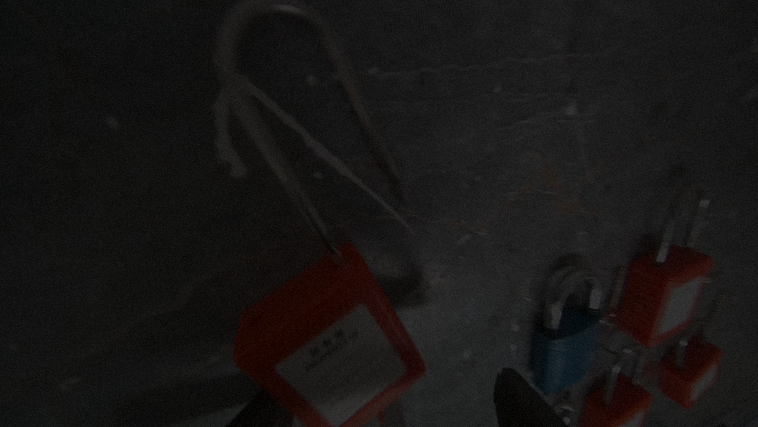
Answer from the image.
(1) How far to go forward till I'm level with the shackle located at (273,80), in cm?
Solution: 1.6
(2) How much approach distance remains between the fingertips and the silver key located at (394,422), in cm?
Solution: 1.7
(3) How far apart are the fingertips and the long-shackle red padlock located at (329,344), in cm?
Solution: 3.5
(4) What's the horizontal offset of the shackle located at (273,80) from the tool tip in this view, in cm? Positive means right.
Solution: -2.9
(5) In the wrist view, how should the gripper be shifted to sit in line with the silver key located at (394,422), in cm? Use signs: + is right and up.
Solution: 0.1, -4.3
